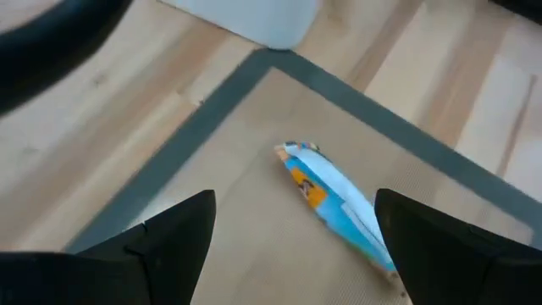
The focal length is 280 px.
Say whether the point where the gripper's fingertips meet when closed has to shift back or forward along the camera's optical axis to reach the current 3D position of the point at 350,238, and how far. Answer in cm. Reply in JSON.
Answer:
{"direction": "forward", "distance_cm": 7.6}

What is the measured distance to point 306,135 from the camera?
22.4 centimetres

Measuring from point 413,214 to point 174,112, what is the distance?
0.636 ft

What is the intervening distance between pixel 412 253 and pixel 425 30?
272 mm

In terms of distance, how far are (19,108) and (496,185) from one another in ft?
1.276

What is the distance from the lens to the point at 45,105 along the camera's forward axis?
218mm

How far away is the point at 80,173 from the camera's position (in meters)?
0.201

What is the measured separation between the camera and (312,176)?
190mm

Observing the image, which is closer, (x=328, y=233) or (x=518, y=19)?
(x=328, y=233)

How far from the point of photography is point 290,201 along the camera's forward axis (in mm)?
205

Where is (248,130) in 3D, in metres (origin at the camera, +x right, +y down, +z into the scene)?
(-0.020, -0.020, 0.222)

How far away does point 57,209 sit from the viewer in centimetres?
19.1

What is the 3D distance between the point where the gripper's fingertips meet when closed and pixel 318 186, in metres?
0.083

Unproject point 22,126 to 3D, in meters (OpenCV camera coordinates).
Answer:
(-0.195, -0.022, 0.211)

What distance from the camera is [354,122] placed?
0.232m

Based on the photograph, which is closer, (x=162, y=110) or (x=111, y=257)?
(x=111, y=257)

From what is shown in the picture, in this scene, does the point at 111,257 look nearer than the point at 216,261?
Yes

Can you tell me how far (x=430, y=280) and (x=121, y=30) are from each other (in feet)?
0.958

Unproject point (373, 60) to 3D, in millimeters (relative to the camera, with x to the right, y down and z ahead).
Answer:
(95, -89, 257)

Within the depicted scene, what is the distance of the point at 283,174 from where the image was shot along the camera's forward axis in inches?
8.30

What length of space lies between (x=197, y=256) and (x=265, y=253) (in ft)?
0.373

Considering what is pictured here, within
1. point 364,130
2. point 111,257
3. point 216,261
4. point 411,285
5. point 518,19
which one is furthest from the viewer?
point 518,19

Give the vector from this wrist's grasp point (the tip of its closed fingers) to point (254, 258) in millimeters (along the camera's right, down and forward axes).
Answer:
(-23, 54, 83)

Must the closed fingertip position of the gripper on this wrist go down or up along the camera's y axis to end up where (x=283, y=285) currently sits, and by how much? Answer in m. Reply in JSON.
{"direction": "down", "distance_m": 0.071}

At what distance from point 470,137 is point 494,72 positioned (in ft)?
0.275

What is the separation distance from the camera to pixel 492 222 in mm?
209

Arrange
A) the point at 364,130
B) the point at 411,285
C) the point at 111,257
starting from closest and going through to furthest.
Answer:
the point at 111,257, the point at 411,285, the point at 364,130
